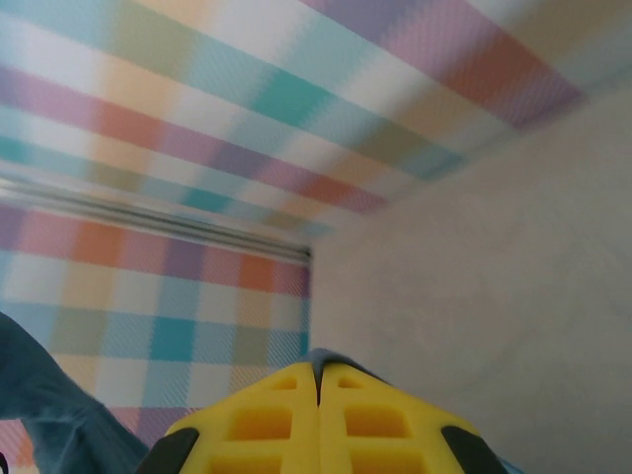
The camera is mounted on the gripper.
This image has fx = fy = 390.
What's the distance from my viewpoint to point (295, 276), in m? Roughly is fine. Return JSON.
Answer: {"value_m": 1.01}
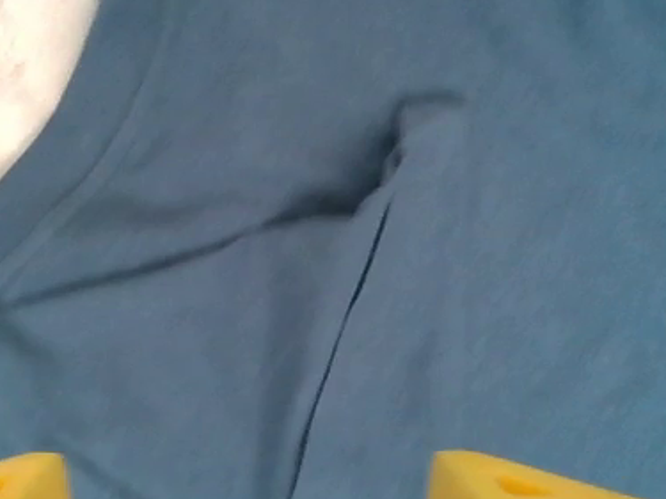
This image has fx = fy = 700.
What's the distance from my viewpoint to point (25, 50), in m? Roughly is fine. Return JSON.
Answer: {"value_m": 0.19}
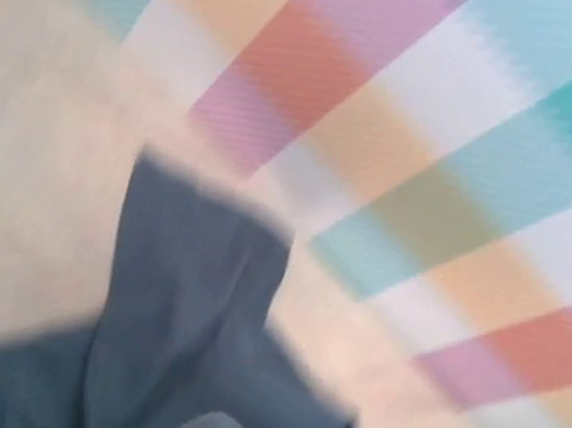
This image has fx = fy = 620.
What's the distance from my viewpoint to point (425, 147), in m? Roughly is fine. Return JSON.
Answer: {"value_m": 0.52}
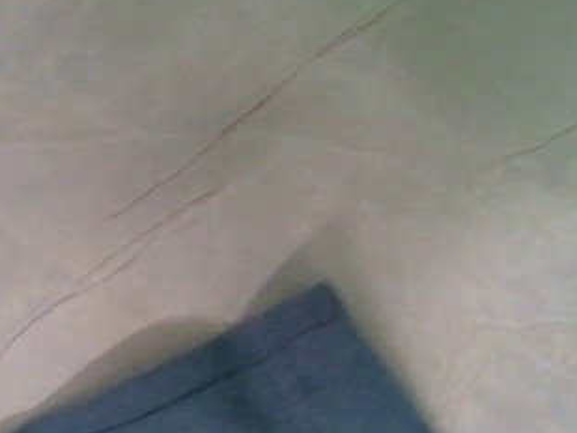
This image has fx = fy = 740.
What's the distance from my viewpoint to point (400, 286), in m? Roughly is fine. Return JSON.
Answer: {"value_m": 0.13}
